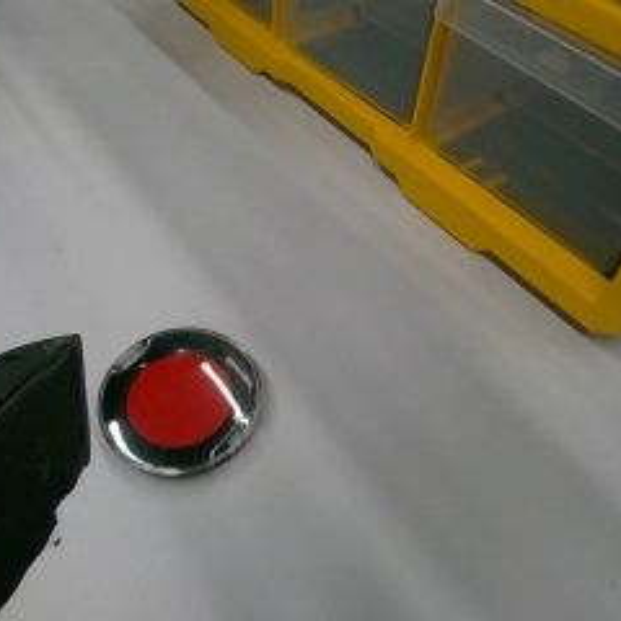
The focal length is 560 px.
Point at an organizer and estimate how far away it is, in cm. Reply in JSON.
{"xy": [593, 133], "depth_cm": 21.1}
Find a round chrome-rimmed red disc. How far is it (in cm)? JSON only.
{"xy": [182, 381], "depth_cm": 21.9}
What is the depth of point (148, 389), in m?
0.217
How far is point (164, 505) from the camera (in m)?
0.197
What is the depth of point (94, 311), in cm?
24.6
